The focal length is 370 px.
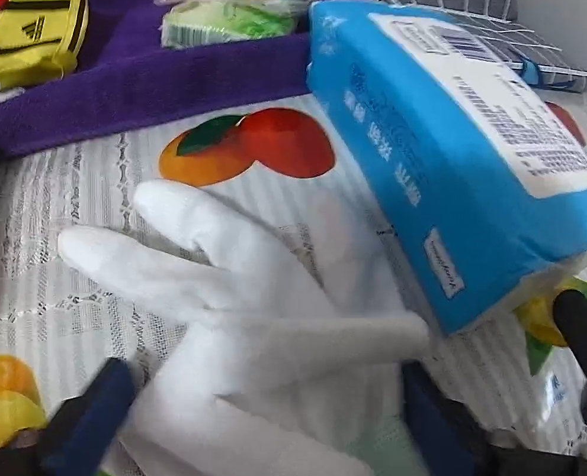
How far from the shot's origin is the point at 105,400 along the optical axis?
80 mm

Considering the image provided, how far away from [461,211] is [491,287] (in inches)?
0.95

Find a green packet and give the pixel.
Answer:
(228,23)

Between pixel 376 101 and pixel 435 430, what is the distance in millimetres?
115

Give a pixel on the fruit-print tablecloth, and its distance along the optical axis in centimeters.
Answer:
(45, 233), 13.5 centimeters

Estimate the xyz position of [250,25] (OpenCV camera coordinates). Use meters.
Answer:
(-0.022, -0.125, 0.186)

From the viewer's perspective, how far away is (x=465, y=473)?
2.43 inches

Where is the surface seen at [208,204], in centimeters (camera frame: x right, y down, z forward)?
(-3.2, -1.3, 13.5)

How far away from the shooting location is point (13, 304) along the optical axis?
0.379 feet

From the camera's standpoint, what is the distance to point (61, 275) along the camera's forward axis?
0.410ft

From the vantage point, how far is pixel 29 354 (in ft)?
0.346

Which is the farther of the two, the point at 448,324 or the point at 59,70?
the point at 59,70

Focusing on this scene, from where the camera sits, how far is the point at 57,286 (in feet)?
0.401

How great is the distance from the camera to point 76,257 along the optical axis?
118mm

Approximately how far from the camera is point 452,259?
0.365 ft

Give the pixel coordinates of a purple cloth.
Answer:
(151, 74)

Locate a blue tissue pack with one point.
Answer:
(454, 162)

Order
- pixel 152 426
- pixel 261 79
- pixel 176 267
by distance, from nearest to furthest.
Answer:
pixel 152 426, pixel 176 267, pixel 261 79

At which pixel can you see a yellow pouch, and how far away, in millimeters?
(33, 32), 184 millimeters

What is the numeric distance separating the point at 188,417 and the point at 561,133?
0.176m

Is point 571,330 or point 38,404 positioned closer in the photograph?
point 38,404

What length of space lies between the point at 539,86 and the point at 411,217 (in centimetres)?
26.2
